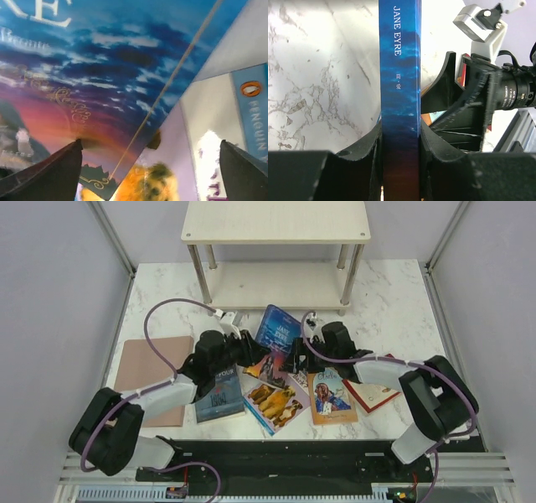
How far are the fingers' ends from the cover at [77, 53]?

2.8 inches

